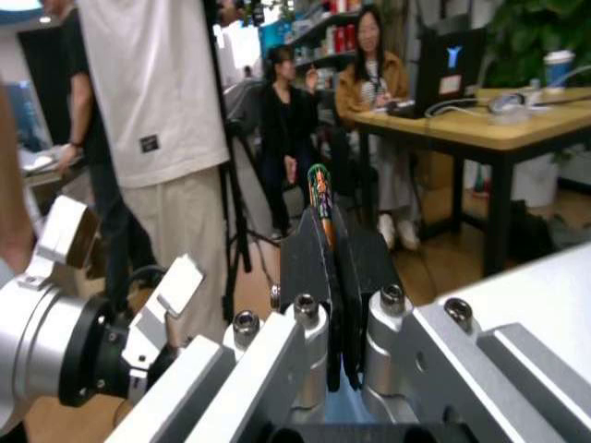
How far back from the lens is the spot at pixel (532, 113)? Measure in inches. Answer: The spot at pixel (532, 113) sits 43.0 in from the camera.
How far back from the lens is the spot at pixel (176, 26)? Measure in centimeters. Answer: The z-distance from the camera to the spot at pixel (176, 26) is 72.4 cm.
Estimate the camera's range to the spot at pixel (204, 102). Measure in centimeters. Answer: Seen from the camera, the spot at pixel (204, 102) lies at a depth of 78.4 cm.
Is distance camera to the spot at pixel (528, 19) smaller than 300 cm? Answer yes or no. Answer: yes
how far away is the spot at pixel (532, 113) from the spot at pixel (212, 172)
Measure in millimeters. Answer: The 3D distance between the spot at pixel (212, 172) and the spot at pixel (532, 113) comes to 1148 mm.
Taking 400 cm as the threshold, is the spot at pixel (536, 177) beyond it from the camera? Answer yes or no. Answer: no
